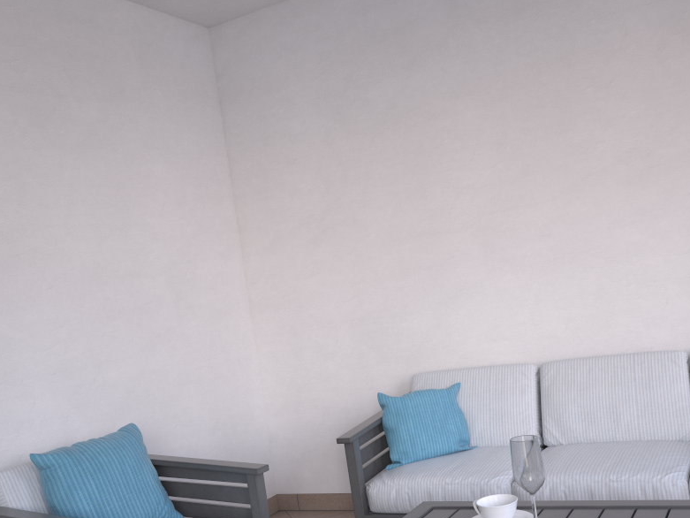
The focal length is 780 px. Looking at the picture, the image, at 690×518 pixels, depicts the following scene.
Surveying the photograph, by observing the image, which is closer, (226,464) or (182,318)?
(226,464)

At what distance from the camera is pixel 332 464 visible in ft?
14.6

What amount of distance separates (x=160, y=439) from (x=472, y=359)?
5.31 feet

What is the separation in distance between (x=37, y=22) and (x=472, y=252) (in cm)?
232

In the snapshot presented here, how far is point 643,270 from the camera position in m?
3.58

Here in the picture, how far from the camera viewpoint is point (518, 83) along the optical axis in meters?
3.84

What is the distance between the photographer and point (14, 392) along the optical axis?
3.24 metres

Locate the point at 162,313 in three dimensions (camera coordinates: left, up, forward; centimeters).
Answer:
(93, -28, 404)

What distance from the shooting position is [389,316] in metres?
4.23

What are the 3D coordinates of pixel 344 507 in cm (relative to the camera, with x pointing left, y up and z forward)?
(0, -141, 442)

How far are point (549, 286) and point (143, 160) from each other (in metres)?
2.16

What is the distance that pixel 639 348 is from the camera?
360cm

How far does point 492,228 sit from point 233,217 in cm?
159

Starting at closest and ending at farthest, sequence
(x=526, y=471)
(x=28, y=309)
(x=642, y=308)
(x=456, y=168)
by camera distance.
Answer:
(x=526, y=471) → (x=28, y=309) → (x=642, y=308) → (x=456, y=168)

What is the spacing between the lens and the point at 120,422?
3.69 metres

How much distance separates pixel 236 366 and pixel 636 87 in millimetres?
2577

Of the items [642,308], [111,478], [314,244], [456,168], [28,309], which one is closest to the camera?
[111,478]

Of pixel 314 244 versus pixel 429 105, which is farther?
pixel 314 244

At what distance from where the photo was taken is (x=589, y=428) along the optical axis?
134 inches

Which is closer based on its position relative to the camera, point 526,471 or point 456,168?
point 526,471

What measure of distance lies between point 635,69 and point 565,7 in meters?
0.45

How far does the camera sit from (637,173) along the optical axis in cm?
358

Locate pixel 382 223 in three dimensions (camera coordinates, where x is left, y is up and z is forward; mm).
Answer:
(-206, 192, 4229)
